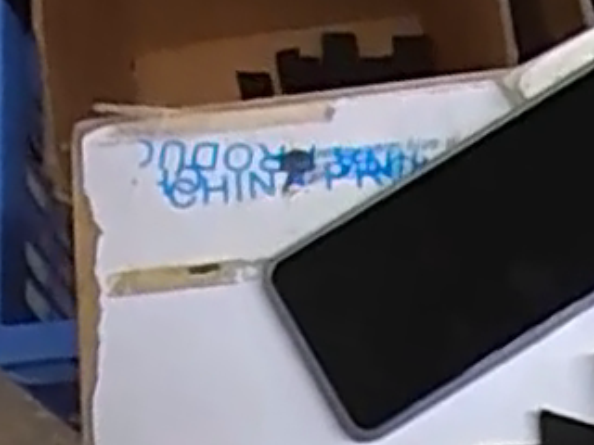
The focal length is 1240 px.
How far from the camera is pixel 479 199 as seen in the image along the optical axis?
0.46 m

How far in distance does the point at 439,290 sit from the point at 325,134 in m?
0.09

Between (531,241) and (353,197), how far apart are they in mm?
74

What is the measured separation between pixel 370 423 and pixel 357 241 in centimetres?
6.7

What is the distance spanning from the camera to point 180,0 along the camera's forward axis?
4.016 feet

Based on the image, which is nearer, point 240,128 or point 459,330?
point 459,330

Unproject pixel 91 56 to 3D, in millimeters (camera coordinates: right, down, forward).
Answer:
(-208, -169, 1275)

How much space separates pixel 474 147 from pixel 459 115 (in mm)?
25

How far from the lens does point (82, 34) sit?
4.127 ft

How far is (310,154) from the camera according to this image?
488 millimetres

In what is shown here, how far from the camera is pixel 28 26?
869 mm

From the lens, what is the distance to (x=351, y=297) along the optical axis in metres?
0.46

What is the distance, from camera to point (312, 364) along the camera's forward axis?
45.5cm

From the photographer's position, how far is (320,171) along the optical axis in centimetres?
48.7

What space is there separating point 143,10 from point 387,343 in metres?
0.85

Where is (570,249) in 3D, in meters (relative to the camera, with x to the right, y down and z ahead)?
(0.098, 0.010, 0.441)

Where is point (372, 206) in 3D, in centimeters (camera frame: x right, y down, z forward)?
(2.9, -0.6, 47.2)

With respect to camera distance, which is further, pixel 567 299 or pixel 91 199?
pixel 91 199

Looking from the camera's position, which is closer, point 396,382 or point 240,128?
point 396,382

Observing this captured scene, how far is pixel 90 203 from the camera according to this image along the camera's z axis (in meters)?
0.49

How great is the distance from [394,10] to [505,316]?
791mm
